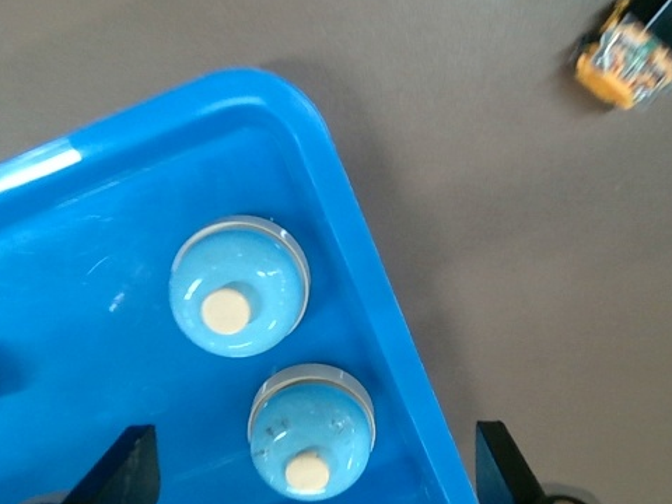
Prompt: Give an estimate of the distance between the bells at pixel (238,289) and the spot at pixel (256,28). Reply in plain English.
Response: About 11.4cm.

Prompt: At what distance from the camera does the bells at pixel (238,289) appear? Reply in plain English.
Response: Approximately 22.9cm.

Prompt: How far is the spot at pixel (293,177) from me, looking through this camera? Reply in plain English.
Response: Somewhere near 25.0cm.

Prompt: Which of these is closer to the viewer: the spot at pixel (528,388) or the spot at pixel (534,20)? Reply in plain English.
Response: The spot at pixel (534,20) is nearer.

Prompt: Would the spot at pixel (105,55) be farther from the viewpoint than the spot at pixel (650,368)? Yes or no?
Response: No

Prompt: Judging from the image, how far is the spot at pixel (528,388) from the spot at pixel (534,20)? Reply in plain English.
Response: Roughly 18.2cm in a straight line.

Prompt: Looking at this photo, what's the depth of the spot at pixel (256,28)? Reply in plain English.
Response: 23.6cm.

